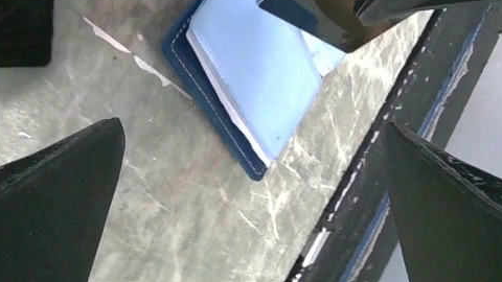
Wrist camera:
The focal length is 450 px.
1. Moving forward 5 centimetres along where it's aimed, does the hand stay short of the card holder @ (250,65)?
Yes
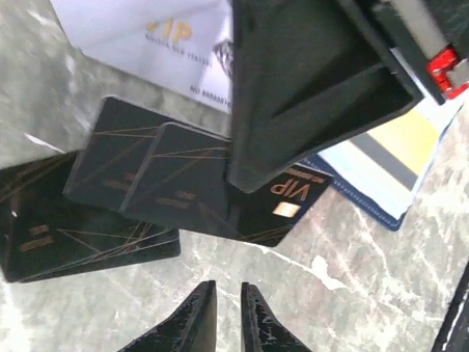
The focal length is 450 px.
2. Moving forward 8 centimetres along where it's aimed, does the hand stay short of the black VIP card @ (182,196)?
No
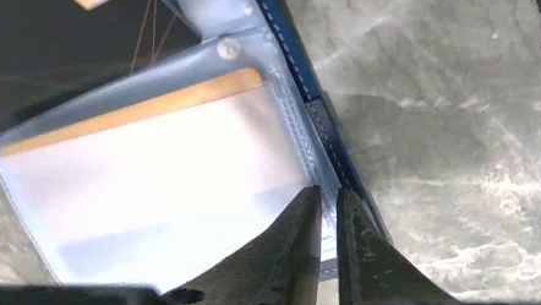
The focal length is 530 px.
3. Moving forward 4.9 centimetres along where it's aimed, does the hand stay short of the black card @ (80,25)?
No
